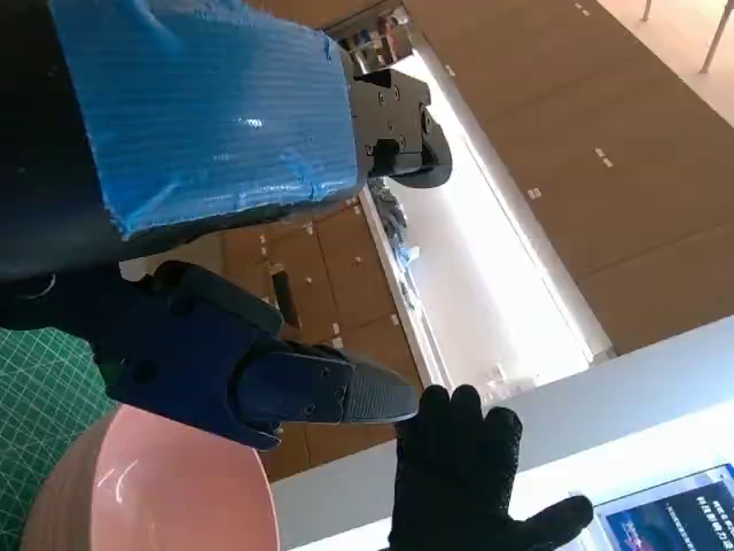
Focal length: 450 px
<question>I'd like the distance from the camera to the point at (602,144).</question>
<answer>Approximately 191.8 centimeters.</answer>
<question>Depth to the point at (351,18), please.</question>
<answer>I'd estimate 335.1 centimeters.</answer>
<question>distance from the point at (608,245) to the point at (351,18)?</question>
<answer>~266.5 centimeters</answer>
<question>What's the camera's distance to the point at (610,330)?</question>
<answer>Approximately 154.6 centimeters.</answer>
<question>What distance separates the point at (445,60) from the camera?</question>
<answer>Its depth is about 256.9 centimeters.</answer>
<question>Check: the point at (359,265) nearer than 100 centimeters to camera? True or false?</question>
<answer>False</answer>
